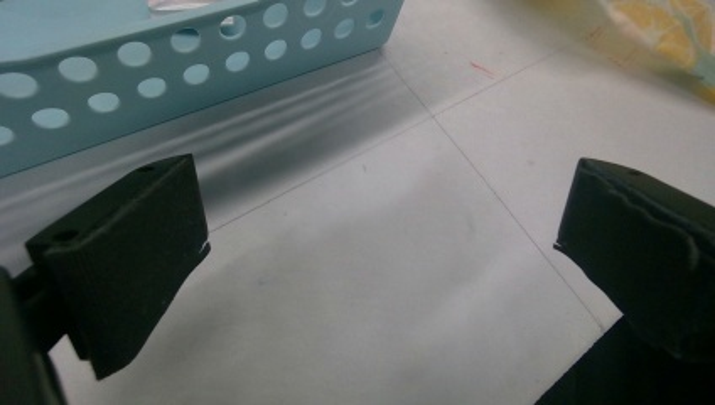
Q1. Can you see whether pixel (x=486, y=29) or pixel (x=446, y=340) is farther from the camera?
A1. Pixel (x=486, y=29)

Q2. Now determine: pixel (x=456, y=324) or pixel (x=478, y=184), which is farther from the camera?
A2. Pixel (x=478, y=184)

Q3. Estimate the distance that separates pixel (x=263, y=355) and pixel (x=486, y=29). Report lengths in m.
A3. 0.189 m

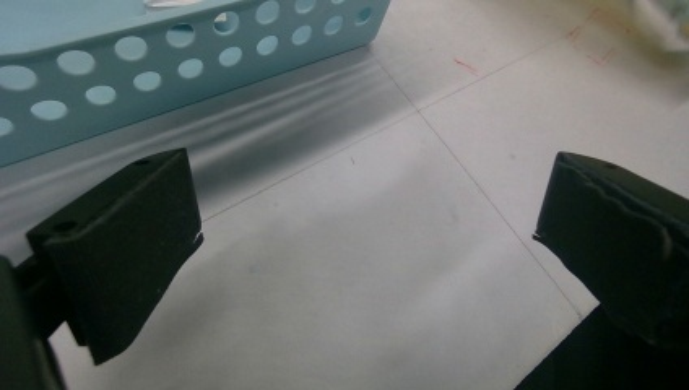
Q4. Can you see whether pixel (x=515, y=31) or pixel (x=332, y=327) is farther from the camera?
A4. Pixel (x=515, y=31)

Q5. Now determine: pixel (x=384, y=213) or pixel (x=268, y=330), which is farther from the camera?
A5. Pixel (x=384, y=213)

Q6. Estimate the distance that separates pixel (x=254, y=125) and pixel (x=332, y=327). Report lengths in m.
A6. 0.085 m

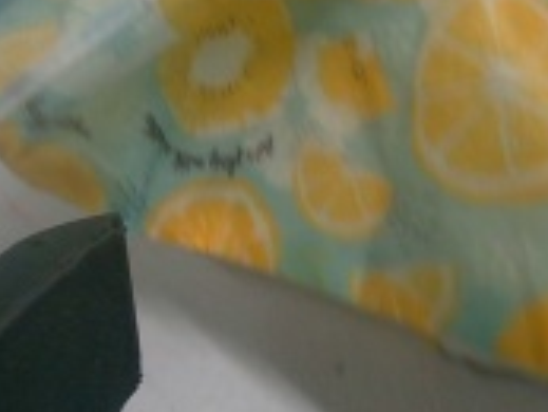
Q7. Now determine: pixel (x=26, y=128) or pixel (x=71, y=315), which is farther from the camera?
A7. Pixel (x=26, y=128)

Q8. Estimate the distance that separates pixel (x=112, y=169) and pixel (x=71, y=315). Report lengths in m.
A8. 0.147 m

